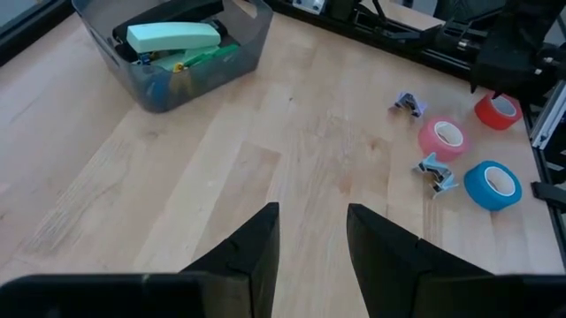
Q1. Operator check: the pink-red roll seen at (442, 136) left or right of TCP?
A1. Right, no doubt.

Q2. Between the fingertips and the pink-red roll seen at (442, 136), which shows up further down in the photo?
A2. The fingertips are further down in the photo.

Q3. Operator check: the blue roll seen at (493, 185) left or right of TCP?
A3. Right, no doubt.

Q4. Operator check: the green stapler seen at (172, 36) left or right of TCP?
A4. Left, no doubt.

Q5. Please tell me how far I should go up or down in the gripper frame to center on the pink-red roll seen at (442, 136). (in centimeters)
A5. It's 4.6 cm down.

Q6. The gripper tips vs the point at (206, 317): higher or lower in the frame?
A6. The gripper tips are higher in the frame.

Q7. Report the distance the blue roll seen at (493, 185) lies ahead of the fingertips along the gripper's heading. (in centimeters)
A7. Approximately 23.7 cm.

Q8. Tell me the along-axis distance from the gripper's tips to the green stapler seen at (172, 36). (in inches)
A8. Roughly 10.8 in.

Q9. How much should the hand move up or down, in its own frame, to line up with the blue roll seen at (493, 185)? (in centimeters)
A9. Shift 9.7 cm down.

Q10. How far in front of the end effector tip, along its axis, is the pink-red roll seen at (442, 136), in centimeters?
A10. The pink-red roll seen at (442, 136): 28.9 cm.

